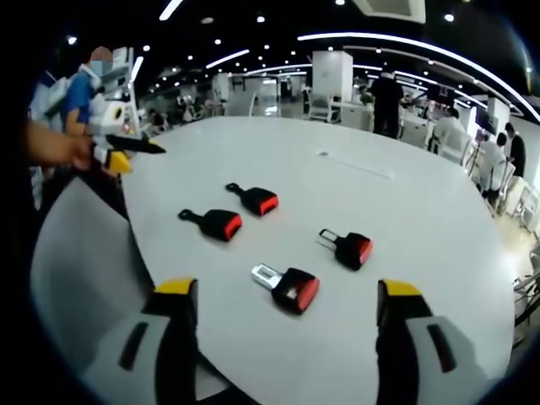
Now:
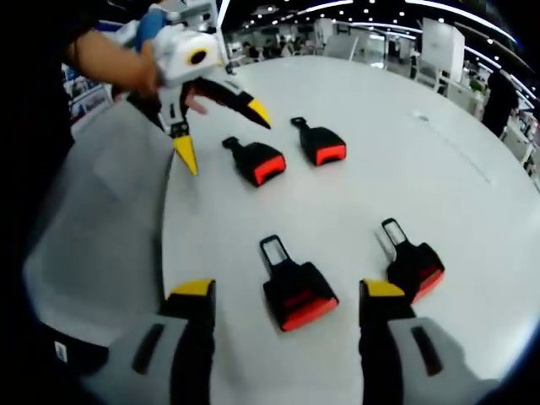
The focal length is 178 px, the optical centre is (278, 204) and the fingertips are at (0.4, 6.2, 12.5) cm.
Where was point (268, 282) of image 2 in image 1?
[273, 288]
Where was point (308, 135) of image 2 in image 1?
[246, 196]
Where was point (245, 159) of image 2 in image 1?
[209, 224]
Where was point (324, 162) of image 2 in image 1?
[266, 211]
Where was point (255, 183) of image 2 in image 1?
[225, 239]
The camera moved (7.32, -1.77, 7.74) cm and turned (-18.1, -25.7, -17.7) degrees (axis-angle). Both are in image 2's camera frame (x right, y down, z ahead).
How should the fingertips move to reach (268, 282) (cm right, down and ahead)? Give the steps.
In image 1: (273, 288)
Lens distortion: small
With the camera's turn undone = (273, 288) rotated by (18.1, 25.7, 17.7) degrees = (336, 236)
Parallax in x = 336 - 268 = 68 px
Pixels from centre = 336 - 278 = 58 px
Depth = (focal length × move right - pixels from centre × move ahead) / parallax = (178 × 7.32 - 58 × 7.74) / 68 = (1302.96 - 448.92) / 68 = 854.04 / 68 = 12.6 cm
Right of the camera ≈ -0.8 cm
Down from the camera ≈ 5.9 cm
Offset = (right, down, depth) - fingertips = (-0.8, 5.9, 12.6) - (0.4, 6.2, 12.5) = (-1.2, -0.3, 0.1) cm
Is that point where the fingertips would close? yes
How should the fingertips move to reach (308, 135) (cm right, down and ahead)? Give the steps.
In image 1: (246, 196)
Lens distortion: too large to triangulate
Depth ≈ 23.9 cm
Right of the camera ≈ 4.2 cm
Down from the camera ≈ -9.9 cm
Offset = (right, down, depth) - fingertips = (4.2, -9.9, 23.9) - (0.4, 6.2, 12.5) = (3.8, -16.1, 11.4) cm
Is that point where the fingertips would close? no
